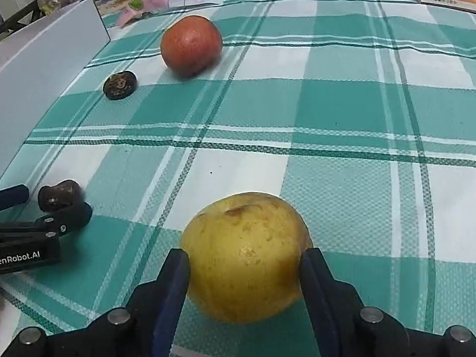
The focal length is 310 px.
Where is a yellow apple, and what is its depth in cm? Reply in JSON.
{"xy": [244, 243], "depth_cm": 11.7}
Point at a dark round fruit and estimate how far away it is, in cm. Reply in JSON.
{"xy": [119, 85], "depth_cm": 32.8}
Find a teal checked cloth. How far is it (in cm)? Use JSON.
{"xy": [440, 155], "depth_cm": 19.4}
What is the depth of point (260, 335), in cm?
14.7
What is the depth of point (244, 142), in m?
0.24
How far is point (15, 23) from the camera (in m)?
1.15
